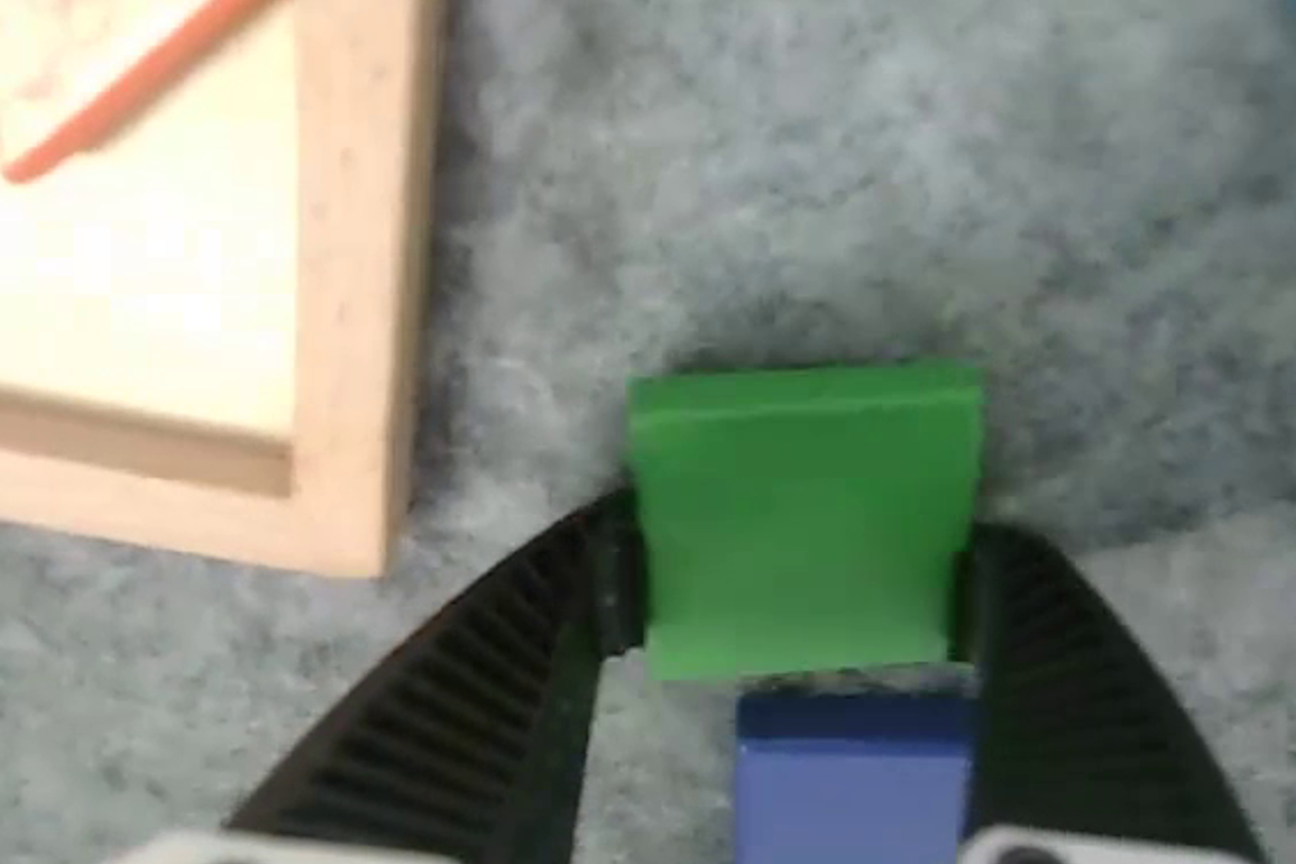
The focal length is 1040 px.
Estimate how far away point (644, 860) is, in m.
0.147
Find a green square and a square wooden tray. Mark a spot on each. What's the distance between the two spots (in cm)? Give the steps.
Green square: at (805, 495), depth ≈ 10.8 cm
Square wooden tray: at (212, 281), depth ≈ 10.5 cm
Difference across the image ≈ 6.4 cm
Depth difference = 10.8 - 10.5 = 0.3 cm
Straight-line distance = √(difference across the image² + depth difference²) = √(6.4² + 0.3²) = 6.4 cm
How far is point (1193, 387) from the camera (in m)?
0.110
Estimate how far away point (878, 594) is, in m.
0.115
